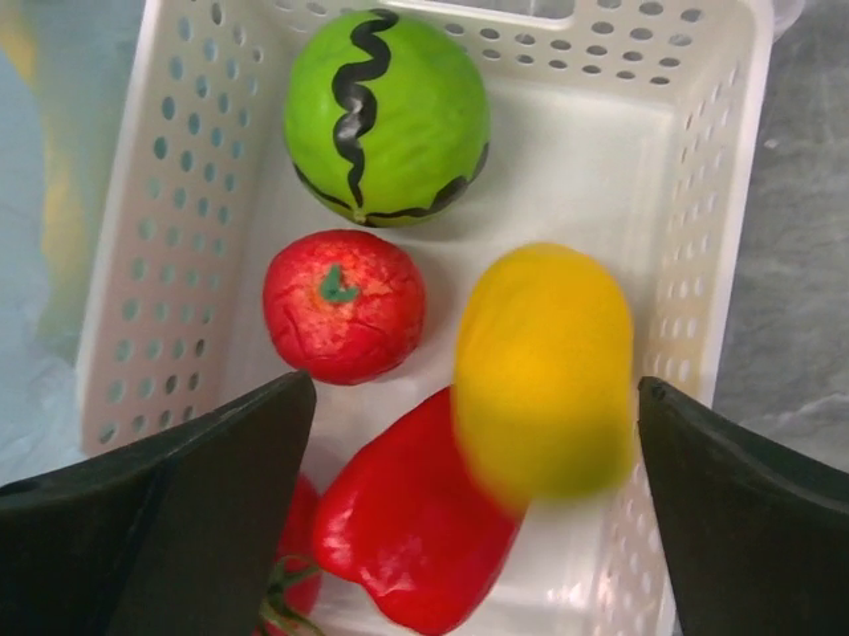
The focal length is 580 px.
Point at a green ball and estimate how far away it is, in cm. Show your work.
Position in the image: (385, 113)
Edge pixels: (284, 117), (490, 117)
Span in pixels = 490 - 284 = 206 px
Actual span ~ 7.5 cm
Distance = focal length * actual span / span in pixels = 580 * 7.5 / 206 = 21.1 cm
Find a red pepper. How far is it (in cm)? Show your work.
Position in the image: (418, 524)
Edge pixels: (356, 454), (499, 573)
Span in pixels = sqrt((499 - 356)**2 + (573 - 454)**2) = 186 px
Actual span ~ 6.6 cm
Distance = focal length * actual span / span in pixels = 580 * 6.6 / 186 = 20.6 cm
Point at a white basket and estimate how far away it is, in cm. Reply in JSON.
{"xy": [703, 239], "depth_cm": 20.2}
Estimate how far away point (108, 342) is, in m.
0.195
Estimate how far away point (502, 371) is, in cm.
18.1
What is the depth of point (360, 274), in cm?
21.3
